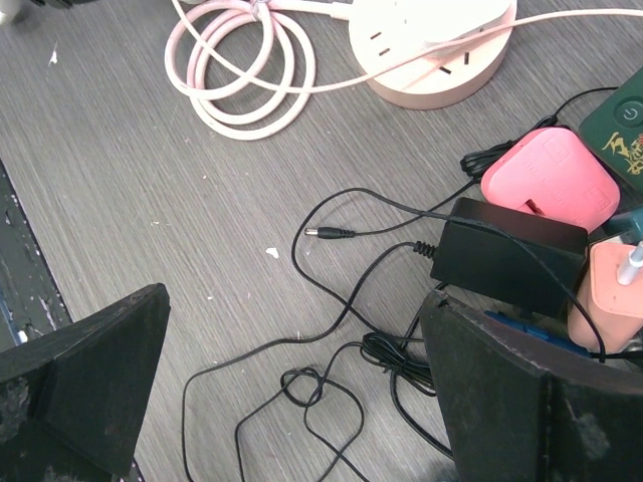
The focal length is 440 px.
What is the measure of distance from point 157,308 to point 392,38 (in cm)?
22.6

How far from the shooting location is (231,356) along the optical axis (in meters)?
0.326

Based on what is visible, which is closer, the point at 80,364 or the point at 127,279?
the point at 80,364

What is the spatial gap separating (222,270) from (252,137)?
0.104 meters

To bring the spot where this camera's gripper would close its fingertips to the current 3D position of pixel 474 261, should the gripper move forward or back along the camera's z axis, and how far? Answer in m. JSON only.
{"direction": "forward", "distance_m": 0.099}

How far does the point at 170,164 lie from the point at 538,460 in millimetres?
330

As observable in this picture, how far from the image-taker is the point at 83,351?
0.090m

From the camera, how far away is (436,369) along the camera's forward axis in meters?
0.135

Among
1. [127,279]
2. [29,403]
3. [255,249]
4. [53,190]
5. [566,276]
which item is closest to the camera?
[29,403]

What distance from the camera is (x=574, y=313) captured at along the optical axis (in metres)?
0.233

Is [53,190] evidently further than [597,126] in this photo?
Yes

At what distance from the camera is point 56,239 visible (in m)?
0.374

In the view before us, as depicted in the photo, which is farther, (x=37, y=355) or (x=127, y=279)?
(x=127, y=279)

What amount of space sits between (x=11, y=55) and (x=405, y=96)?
0.377m

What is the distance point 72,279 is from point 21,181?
0.360 feet

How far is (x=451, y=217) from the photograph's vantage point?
0.245 meters

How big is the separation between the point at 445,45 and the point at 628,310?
166 millimetres

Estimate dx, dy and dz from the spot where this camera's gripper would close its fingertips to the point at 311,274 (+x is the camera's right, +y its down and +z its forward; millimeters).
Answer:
(3, 4, 164)

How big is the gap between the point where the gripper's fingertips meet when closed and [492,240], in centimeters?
13.7

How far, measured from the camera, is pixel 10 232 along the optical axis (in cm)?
38.7

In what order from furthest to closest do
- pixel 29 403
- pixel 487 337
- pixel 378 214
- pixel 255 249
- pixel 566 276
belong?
pixel 255 249 → pixel 378 214 → pixel 566 276 → pixel 487 337 → pixel 29 403

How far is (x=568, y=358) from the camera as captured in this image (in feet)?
0.288

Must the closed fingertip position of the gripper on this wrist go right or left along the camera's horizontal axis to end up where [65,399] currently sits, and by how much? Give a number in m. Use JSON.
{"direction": "left", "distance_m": 0.041}

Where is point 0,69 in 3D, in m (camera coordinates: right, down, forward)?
(-0.308, -0.165, 0.400)

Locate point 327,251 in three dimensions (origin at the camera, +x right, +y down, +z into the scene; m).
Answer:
(0.004, 0.008, 0.311)

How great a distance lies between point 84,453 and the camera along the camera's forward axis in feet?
0.298

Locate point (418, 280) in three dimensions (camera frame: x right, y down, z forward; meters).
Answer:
(0.064, 0.027, 0.294)
